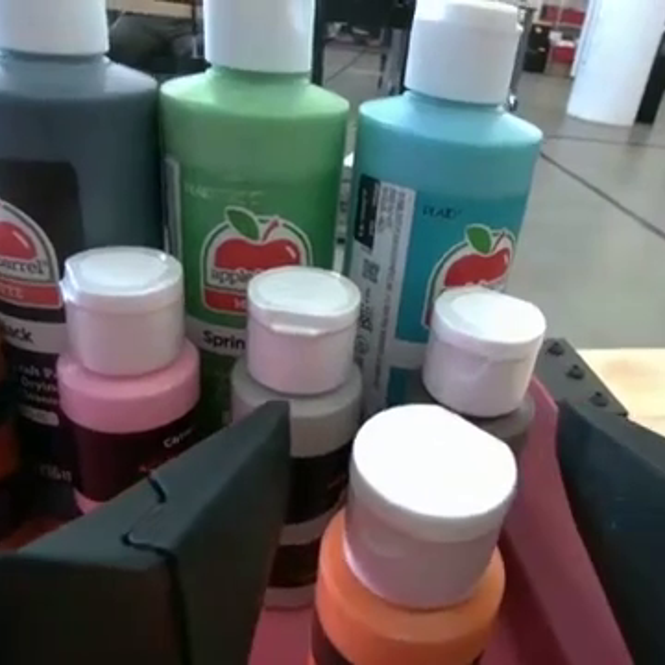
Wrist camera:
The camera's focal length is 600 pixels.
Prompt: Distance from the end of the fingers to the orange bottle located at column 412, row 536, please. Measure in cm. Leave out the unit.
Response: 2.6

